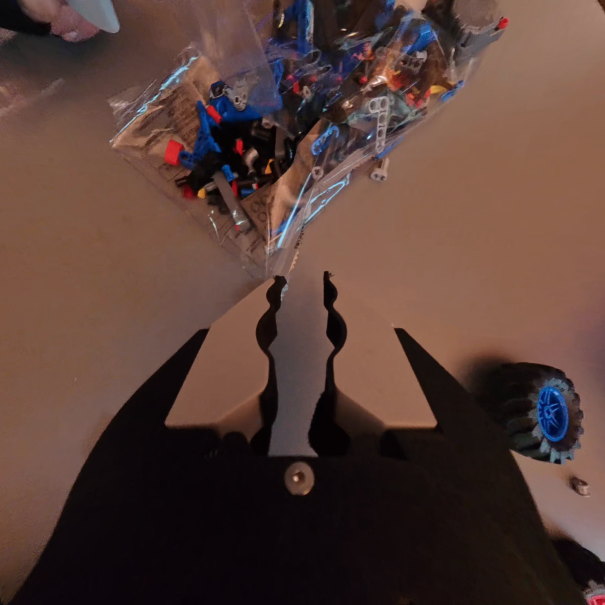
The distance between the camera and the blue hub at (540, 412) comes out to 14.6 centimetres.
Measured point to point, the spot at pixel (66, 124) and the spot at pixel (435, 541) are 29.1 centimetres apart.
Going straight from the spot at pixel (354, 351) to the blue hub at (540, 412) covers 14.3 centimetres.
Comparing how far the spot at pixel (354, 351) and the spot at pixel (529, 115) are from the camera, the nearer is the spot at pixel (354, 351).
